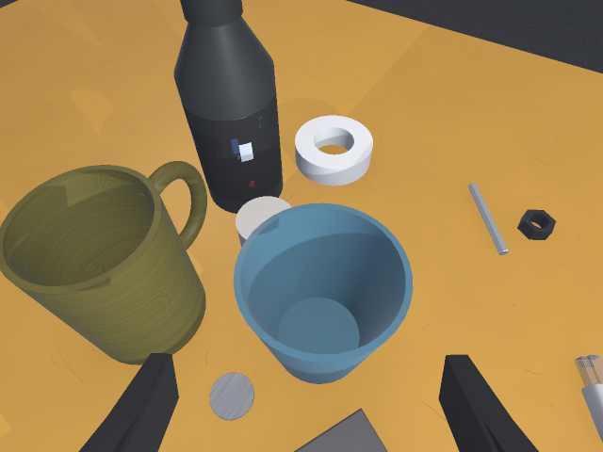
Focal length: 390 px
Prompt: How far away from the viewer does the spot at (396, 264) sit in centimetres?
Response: 17.7 cm

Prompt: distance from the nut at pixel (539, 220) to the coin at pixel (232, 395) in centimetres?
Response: 23.8 cm

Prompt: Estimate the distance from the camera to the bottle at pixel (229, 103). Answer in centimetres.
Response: 21.0 cm

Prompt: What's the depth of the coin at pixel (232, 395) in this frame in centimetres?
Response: 21.3 cm

